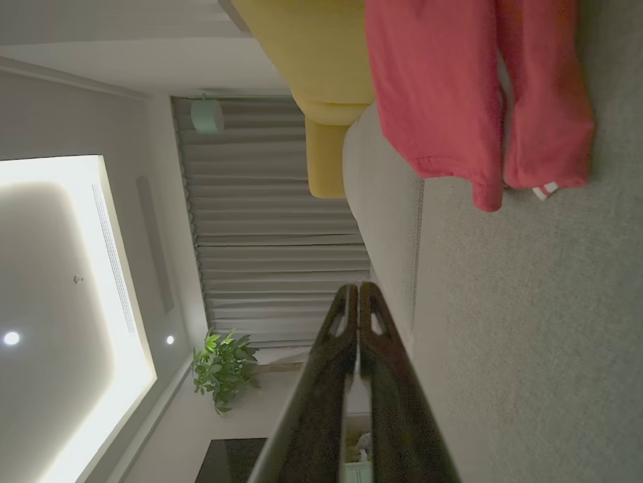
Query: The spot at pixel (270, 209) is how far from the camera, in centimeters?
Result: 389.9
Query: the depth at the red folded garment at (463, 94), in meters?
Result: 0.166
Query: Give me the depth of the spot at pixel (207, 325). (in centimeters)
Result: 421.4
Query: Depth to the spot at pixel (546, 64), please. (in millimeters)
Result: 129
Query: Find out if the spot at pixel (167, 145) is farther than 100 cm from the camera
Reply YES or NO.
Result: YES
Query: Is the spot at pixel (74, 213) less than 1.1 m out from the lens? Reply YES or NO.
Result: NO
